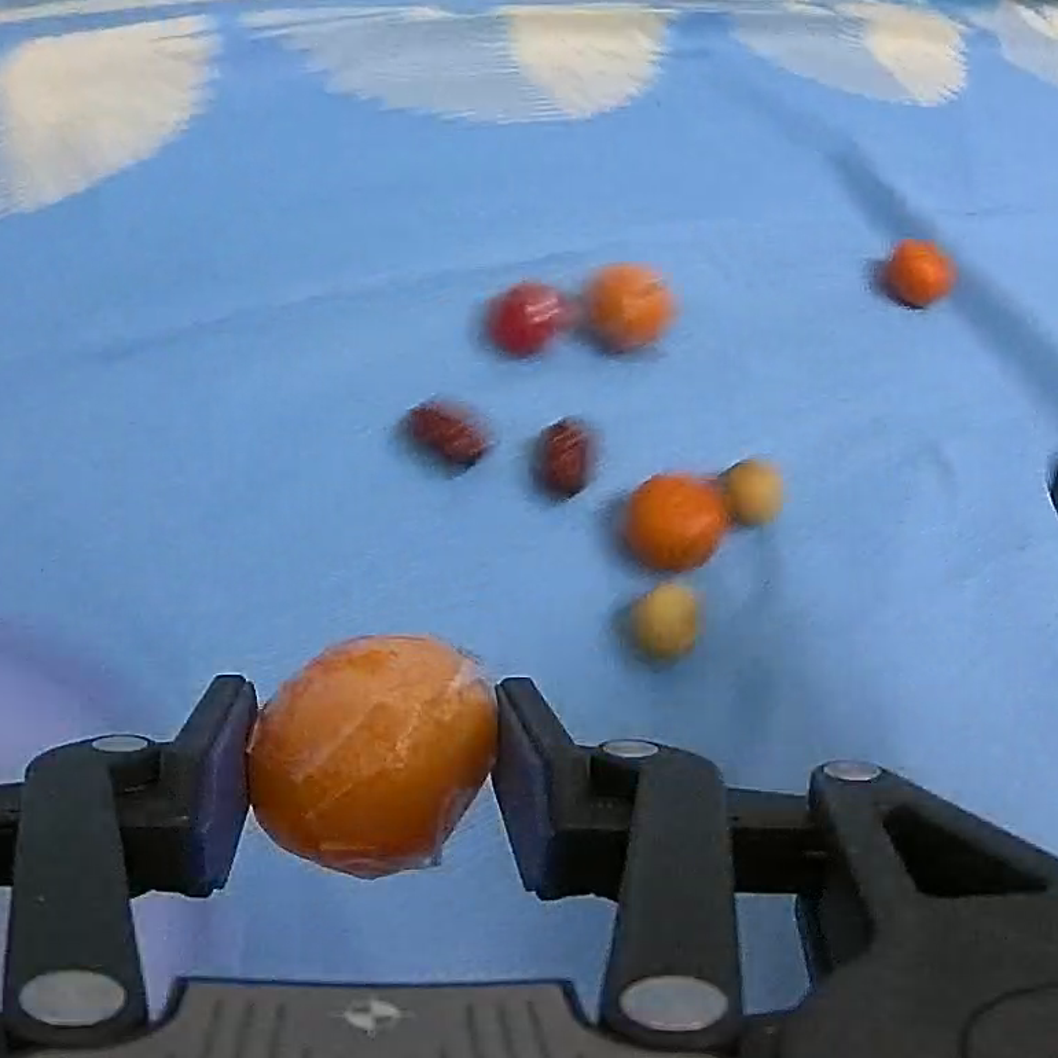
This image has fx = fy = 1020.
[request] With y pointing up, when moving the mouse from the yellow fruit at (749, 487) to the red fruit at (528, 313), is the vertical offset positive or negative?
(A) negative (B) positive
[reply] (B) positive
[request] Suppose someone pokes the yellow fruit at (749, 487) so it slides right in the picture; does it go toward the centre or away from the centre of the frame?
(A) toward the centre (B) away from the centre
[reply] (B) away from the centre
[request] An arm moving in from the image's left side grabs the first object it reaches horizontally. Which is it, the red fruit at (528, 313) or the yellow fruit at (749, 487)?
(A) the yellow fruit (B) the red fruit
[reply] (B) the red fruit
